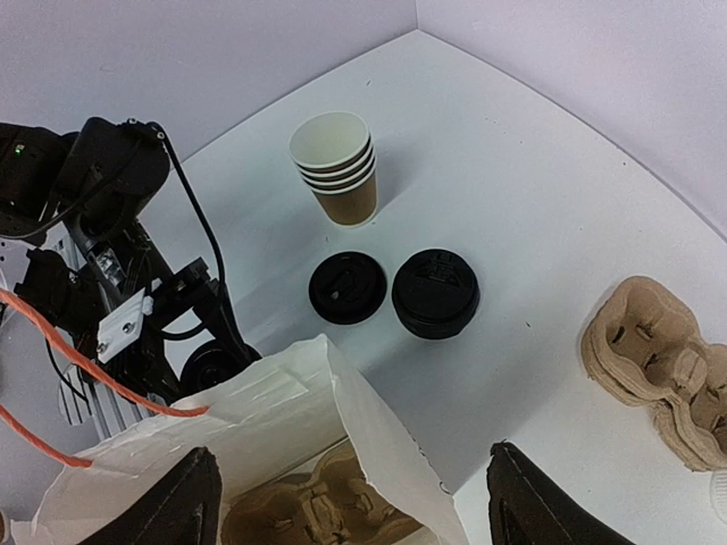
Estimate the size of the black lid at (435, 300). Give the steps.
Real size: about 9.2 cm
Opposite edges: (435, 250), (435, 338)
Size in the image = 338 - 250 = 88 px
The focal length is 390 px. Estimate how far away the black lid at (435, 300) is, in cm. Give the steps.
Depth = focal length * real size / size in the image = 390 * 9.2 / 88 = 40.8 cm
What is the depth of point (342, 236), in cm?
48.8
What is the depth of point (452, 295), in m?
0.382
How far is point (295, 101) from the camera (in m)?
0.642
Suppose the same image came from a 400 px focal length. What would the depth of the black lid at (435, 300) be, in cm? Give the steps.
Depth = focal length * real size / size in the image = 400 * 9.2 / 88 = 41.8 cm
